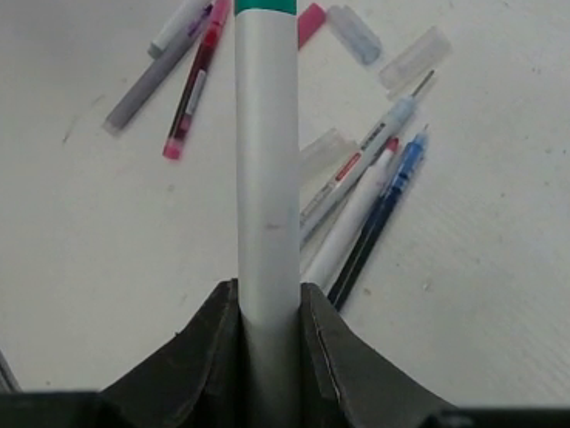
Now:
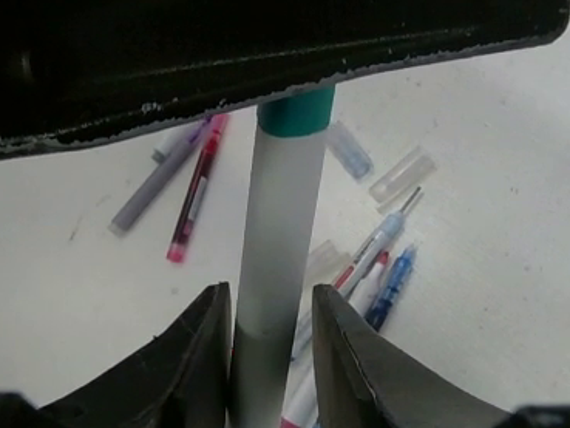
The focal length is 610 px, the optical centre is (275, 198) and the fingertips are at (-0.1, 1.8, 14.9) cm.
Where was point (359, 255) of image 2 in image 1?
[366, 142]
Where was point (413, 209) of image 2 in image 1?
[425, 93]
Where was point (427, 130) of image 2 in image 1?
[441, 12]
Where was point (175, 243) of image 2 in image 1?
[172, 139]
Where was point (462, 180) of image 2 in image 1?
[479, 61]
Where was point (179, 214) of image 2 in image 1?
[177, 108]
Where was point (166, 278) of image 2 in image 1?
[163, 176]
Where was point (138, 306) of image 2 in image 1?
[134, 207]
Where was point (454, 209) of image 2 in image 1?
[471, 92]
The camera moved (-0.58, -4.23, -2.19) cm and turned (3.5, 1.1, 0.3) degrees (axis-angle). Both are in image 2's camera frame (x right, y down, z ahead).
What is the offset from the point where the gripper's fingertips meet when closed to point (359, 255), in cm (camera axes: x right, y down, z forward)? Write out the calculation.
In image 1: (366, 142)
Lens distortion: small
Corrected for the turn = (366, 142) rotated by (-3.5, -1.1, -0.3) degrees = (354, 179)
Disparity in y = 179 - 255 = -76 px
Pixels from centre = 179 - 198 = -19 px
Depth = (focal length * move down - pixels from centre * move ahead) / disparity = (610 * (-4.23) - (-19) * (-2.19)) / (-76) = (-2580.3 - 41.61) / (-76) = -2621.91 / (-76) = 34.5 cm
Right of the camera = (x - centre x) * depth / focal length = (359 - 275) * 34.5 / 610 = 4.8 cm
Down from the camera = (y - centre y) * depth / focal length = (255 - 198) * 34.5 / 610 = 3.2 cm
Offset = (right, down, depth) - fingertips = (4.8, 3.2, 34.5) - (-0.1, 1.8, 14.9) = (4.9, 1.4, 19.6) cm
Would closing now pinch that exact spot? no
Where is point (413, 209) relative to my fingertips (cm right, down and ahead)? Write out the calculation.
In image 1: (425, 93)
Lens distortion: small
Corrected for the turn = (425, 93) rotated by (-3.5, -1.1, -0.3) degrees = (411, 131)
Disparity in y = 131 - 209 = -78 px
Pixels from centre = 131 - 198 = -67 px
Depth = (focal length * move down - pixels from centre * move ahead) / disparity = (610 * (-4.23) - (-67) * (-2.19)) / (-78) = (-2580.3 - 146.73) / (-78) = -2727.03 / (-78) = 35.0 cm
Right of the camera = (x - centre x) * depth / focal length = (413 - 275) * 35.0 / 610 = 7.9 cm
Down from the camera = (y - centre y) * depth / focal length = (209 - 198) * 35.0 / 610 = 0.6 cm
Offset = (right, down, depth) - fingertips = (7.9, 0.6, 35.0) - (-0.1, 1.8, 14.9) = (8.0, -1.2, 20.1) cm
Would closing now pinch that exact spot? no
